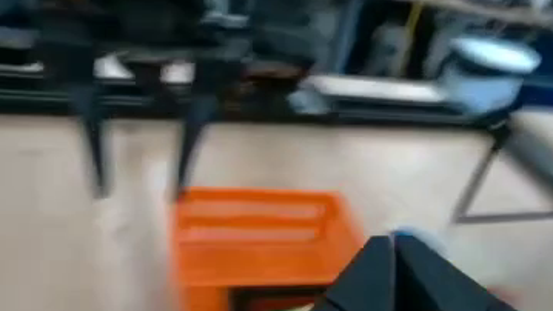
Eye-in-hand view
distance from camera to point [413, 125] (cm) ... 76.3
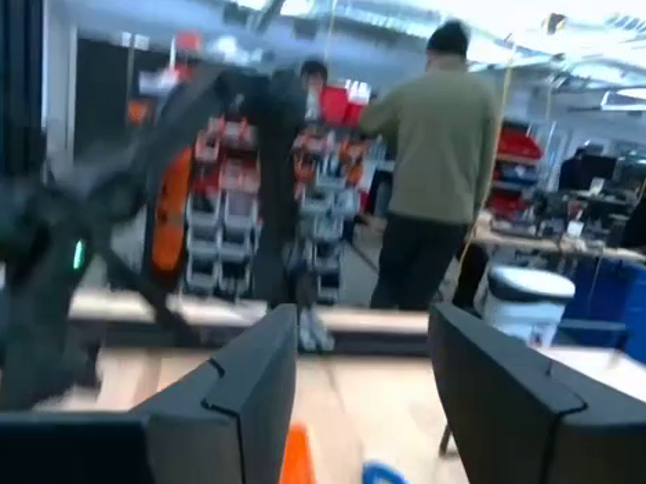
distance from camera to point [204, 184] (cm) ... 231.5
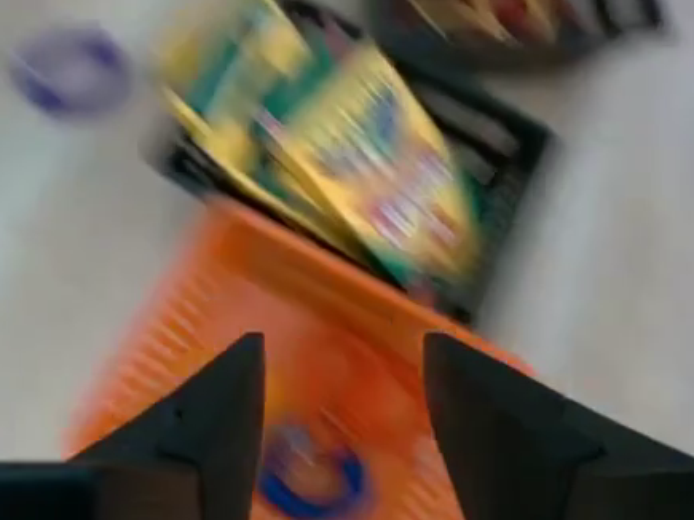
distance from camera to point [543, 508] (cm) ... 6.7
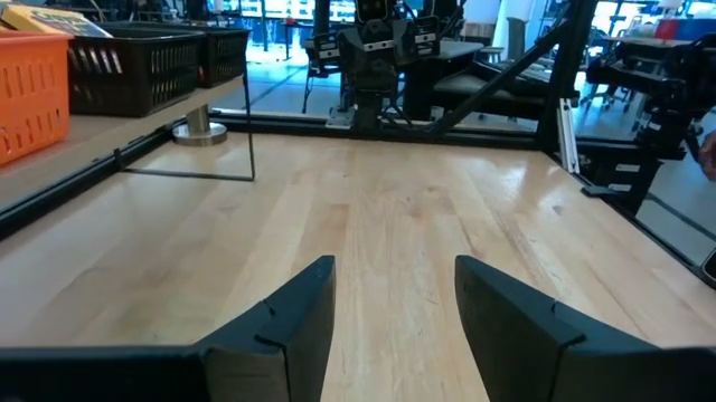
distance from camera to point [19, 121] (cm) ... 18.2
